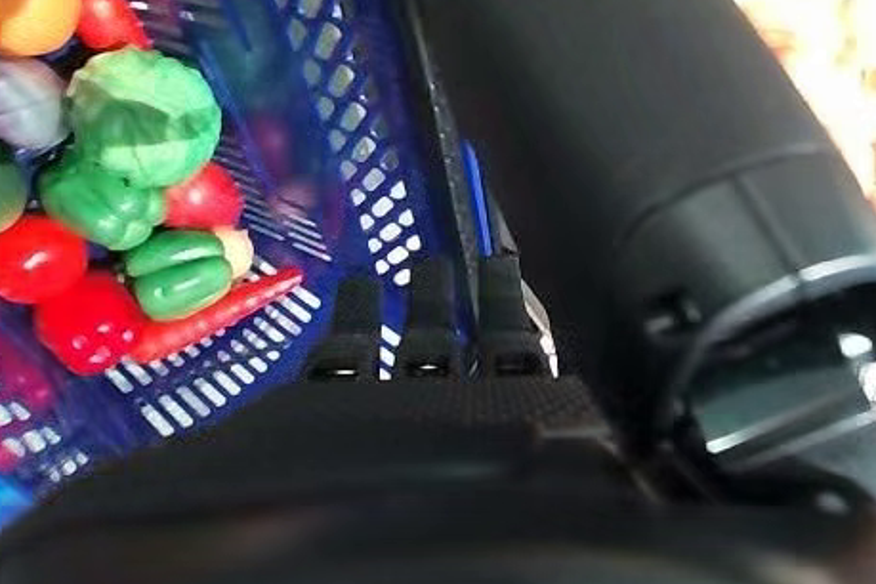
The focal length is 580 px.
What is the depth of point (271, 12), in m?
0.360
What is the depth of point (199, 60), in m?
0.434
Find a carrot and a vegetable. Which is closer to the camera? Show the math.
Carrot: at (166, 336), depth ≈ 49.0 cm
Vegetable: at (144, 111), depth ≈ 39.5 cm
Compare the depths: 39.5 < 49.0
Answer: vegetable
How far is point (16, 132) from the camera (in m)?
0.383
